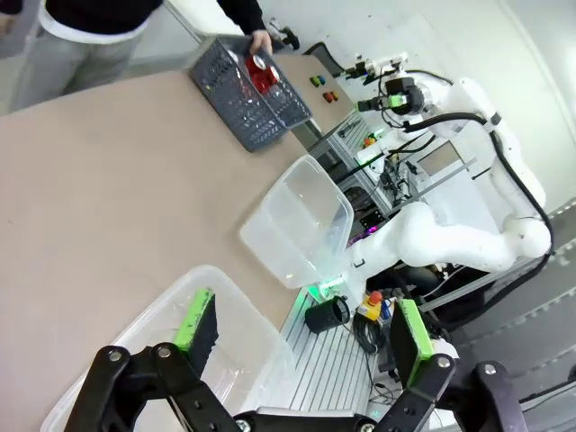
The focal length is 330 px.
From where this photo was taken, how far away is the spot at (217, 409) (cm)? 7.9 cm
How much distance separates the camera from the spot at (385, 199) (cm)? 195.9 cm
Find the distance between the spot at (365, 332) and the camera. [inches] 41.2 in
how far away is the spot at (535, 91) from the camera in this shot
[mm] 2074 mm
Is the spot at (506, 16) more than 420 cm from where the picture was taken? nope
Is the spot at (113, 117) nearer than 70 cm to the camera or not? yep
